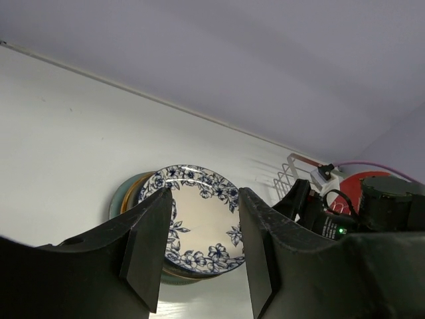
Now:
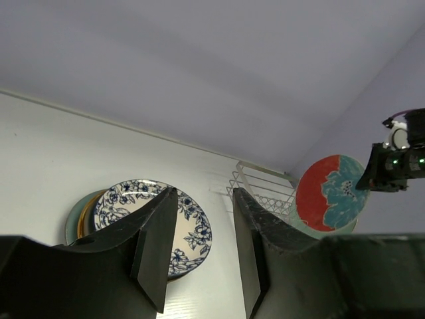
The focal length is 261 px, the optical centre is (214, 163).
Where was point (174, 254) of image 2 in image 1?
[215, 249]
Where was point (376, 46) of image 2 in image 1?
out of view
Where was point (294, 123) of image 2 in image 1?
[358, 114]
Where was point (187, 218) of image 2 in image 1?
[232, 211]
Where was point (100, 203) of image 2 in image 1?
[145, 188]
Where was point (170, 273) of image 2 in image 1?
[209, 270]
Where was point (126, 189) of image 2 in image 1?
[172, 174]
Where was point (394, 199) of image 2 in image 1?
out of view
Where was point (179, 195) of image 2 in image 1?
[225, 184]
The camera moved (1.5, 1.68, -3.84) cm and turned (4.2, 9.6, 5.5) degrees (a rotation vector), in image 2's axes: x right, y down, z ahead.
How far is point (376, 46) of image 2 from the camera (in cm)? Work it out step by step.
Same point in image 1: out of view, so can't triangulate
Estimated depth: about 85.2 cm
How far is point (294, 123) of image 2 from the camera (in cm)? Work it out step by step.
Same point in image 1: (358, 114)
Lens distortion: small
Without the rotation = (358, 114) rotated by (-4.2, -9.6, -5.5) degrees = (300, 126)
Disparity in x = 300 - 294 = 6 px, too small to triangulate
Estimated depth: about 98.8 cm
